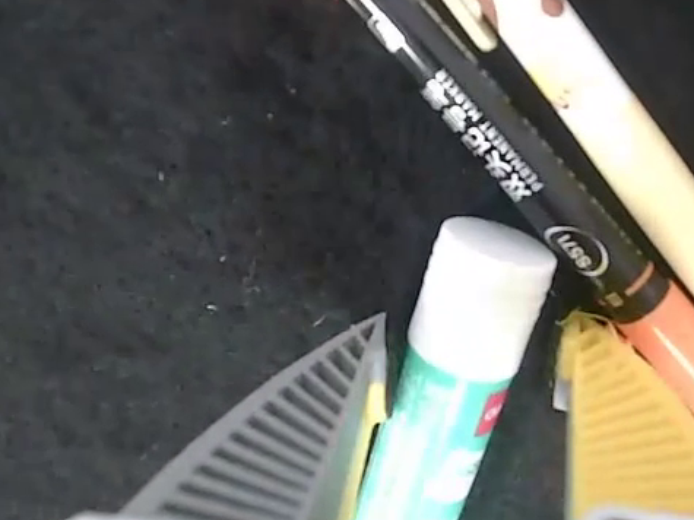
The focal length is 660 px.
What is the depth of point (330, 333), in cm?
13.8
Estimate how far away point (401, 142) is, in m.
0.121
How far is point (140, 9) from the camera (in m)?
0.120
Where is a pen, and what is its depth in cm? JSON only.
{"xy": [646, 306], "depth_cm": 11.7}
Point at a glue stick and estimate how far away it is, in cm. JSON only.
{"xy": [488, 273], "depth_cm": 11.0}
